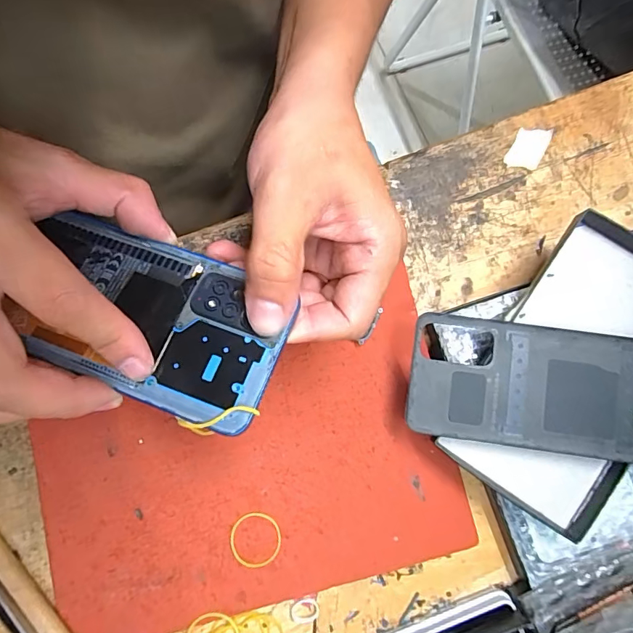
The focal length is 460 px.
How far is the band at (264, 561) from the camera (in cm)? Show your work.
Opposite edges: (255, 511), (255, 568)
True size: about 3.4 cm
Size in pixels = 568 - 511 = 57 px
Distance from the camera = focal length * true size / size in pixels = 460 * 3.4 / 57 = 27.4 cm
